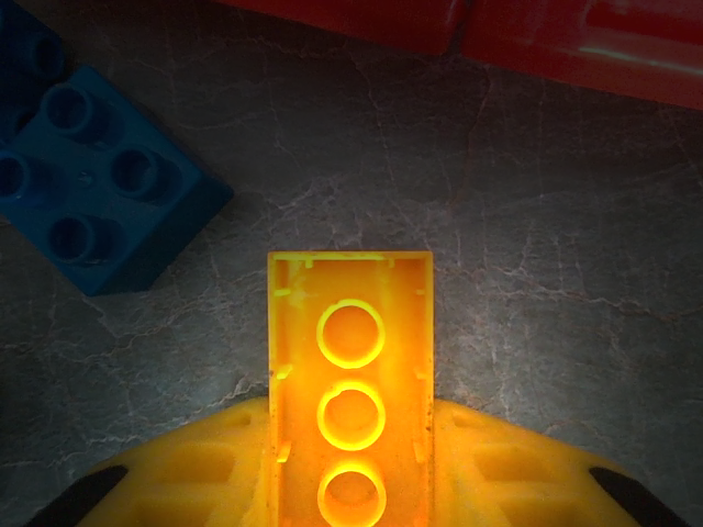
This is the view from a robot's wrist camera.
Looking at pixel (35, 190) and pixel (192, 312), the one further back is pixel (192, 312).
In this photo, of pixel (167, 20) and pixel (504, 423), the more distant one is pixel (167, 20).
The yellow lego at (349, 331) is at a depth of 8.5 centimetres.
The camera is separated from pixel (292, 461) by 8.5 centimetres.
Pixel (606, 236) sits 9.4 centimetres from the camera.
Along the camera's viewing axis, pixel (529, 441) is 7.2 centimetres out.
